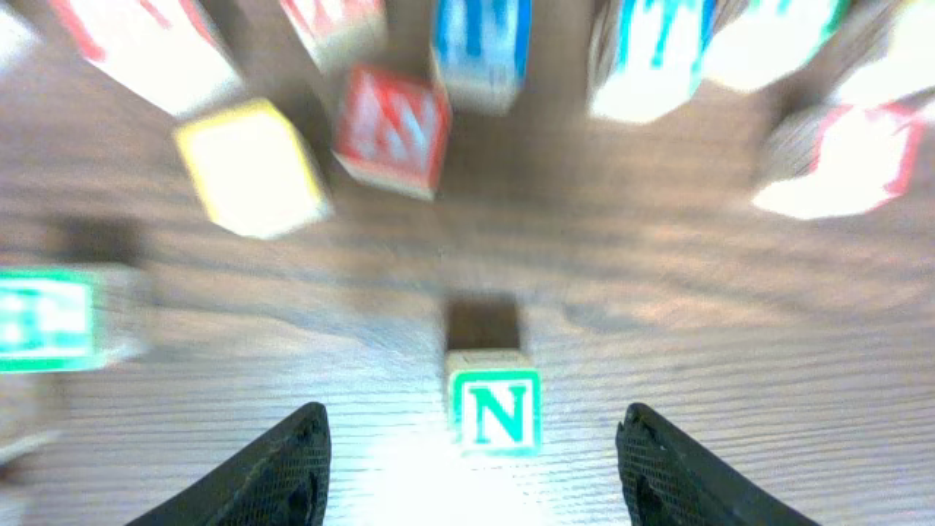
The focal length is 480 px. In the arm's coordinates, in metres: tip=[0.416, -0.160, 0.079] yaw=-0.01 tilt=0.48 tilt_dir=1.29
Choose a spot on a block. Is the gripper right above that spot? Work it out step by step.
Block: pixel (482, 27)
Where the gripper would land: (435, 352)
Offset right in the picture ≈ 0.012 m
Offset up in the picture ≈ 0.110 m
Picture right, in the arm's axes = (cos(yaw), sin(yaw)) = (cos(-0.01), sin(-0.01)) = (1.000, -0.010)
Picture up, in the arm's axes = (-sin(yaw), cos(yaw)) = (0.010, 1.000)
Move = offset right × picture right + offset up × picture up = 0.012 × (1.000, -0.010) + 0.110 × (0.010, 1.000) = (0.013, 0.110) m
Target = tip + move = (0.416, -0.160) + (0.013, 0.110) = (0.429, -0.050) m
Length of the move = √(0.013² + 0.110²) = 0.111 m
Lined up (within 0.02 m)? 0.111 ≥ 0.02, so no
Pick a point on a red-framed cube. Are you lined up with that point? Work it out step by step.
Red-framed cube: pixel (395, 123)
Where the gripper would land: (435, 352)
Offset right in the picture ≈ -0.016 m
Offset up in the picture ≈ 0.078 m
Picture right, in the arm's axes = (cos(yaw), sin(yaw)) = (cos(-0.01), sin(-0.01)) = (1.000, -0.010)
Picture up, in the arm's axes = (-sin(yaw), cos(yaw)) = (0.010, 1.000)
Move = offset right × picture right + offset up × picture up = -0.016 × (1.000, -0.010) + 0.078 × (0.010, 1.000) = (-0.015, 0.078) m
Target = tip + move = (0.416, -0.160) + (-0.015, 0.078) = (0.401, -0.082) m
Length of the move = √((-0.015)² + 0.078²) = 0.079 m
Lined up (within 0.02 m)? 0.079 ≥ 0.02, so no
